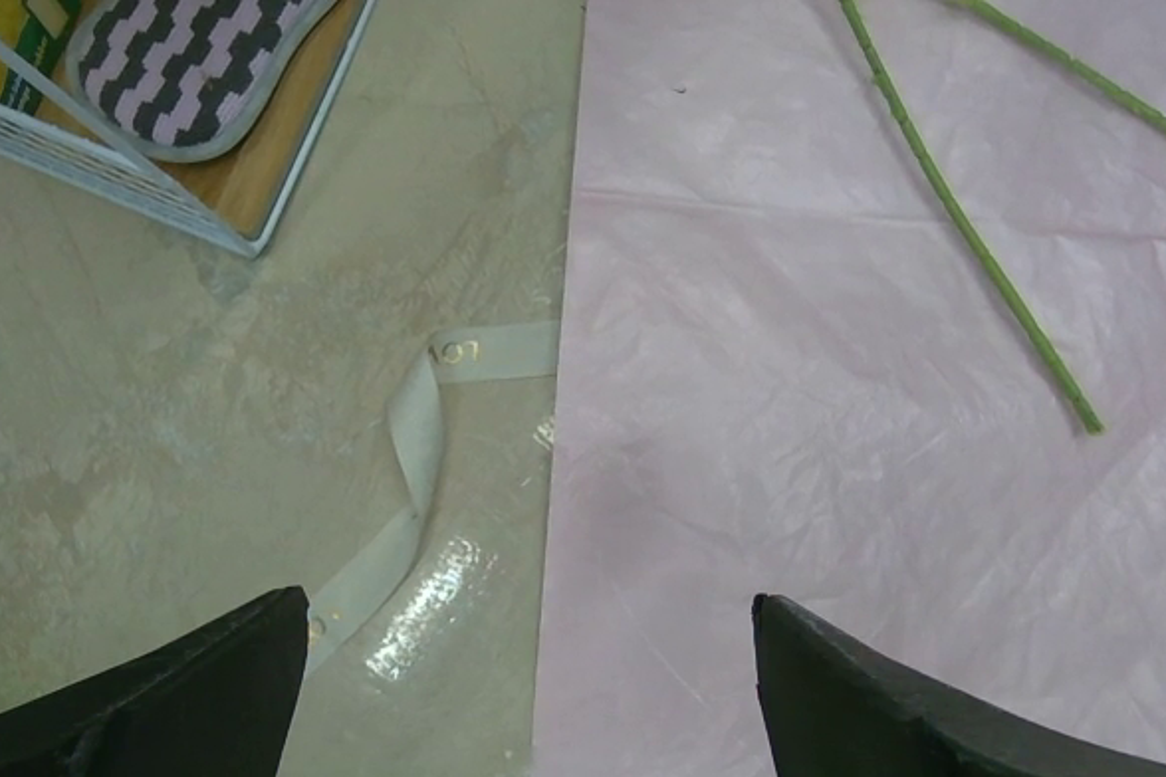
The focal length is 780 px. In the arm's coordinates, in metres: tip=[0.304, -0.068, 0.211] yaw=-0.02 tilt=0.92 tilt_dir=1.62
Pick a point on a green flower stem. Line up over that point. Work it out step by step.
Green flower stem: at (1087, 74)
Going straight down, the gripper lands at: (582, 568)
Gap right in the image ≈ 0.228 m
Gap up in the image ≈ 0.222 m
Image right, in the arm's axes = (cos(yaw), sin(yaw)) = (cos(-0.02), sin(-0.02)) = (1.000, -0.020)
Image up, in the arm's axes = (-sin(yaw), cos(yaw)) = (0.020, 1.000)
Move = gap right * image right + gap up * image up = 0.228 * (1.000, -0.020) + 0.222 * (0.020, 1.000) = (0.232, 0.217) m
New position = tip + move = (0.304, -0.068) + (0.232, 0.217) = (0.536, 0.149) m
Distance to move = sqrt(0.232^2 + 0.217^2) = 0.318 m
Lined up already (within 0.02 m)? 0.318 >= 0.02, so no
